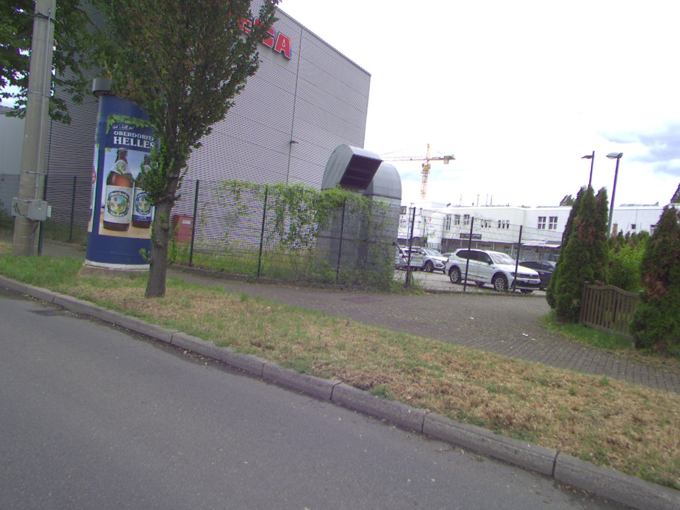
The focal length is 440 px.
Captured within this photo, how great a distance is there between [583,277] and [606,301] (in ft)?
3.22

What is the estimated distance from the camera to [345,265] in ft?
46.6

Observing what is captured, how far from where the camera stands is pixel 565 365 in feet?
21.8

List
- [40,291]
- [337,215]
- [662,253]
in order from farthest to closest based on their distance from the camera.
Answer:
1. [337,215]
2. [40,291]
3. [662,253]

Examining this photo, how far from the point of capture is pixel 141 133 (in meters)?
10.2

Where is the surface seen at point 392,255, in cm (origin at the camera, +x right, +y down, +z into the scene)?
(168, 2, 1382)

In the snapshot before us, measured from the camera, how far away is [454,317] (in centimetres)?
1035

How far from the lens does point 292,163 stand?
25255mm

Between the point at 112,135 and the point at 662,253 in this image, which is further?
the point at 112,135

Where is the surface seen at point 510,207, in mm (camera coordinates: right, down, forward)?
(30591, -8143, 76778)

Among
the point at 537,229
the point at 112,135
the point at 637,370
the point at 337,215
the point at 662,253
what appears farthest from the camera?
the point at 537,229

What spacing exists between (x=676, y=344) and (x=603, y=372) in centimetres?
252

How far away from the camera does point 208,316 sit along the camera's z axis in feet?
23.6

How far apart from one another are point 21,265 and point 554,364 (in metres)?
11.6

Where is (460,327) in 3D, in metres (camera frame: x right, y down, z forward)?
(2.52, 1.45, 9.03)

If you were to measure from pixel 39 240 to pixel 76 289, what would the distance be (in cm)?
508

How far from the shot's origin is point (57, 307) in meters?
8.15

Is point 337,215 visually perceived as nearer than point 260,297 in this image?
No

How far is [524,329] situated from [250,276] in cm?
754

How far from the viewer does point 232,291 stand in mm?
11242

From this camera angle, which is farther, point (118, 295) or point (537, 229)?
point (537, 229)

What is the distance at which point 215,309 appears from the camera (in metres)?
7.77

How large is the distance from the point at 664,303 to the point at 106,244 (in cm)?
1115
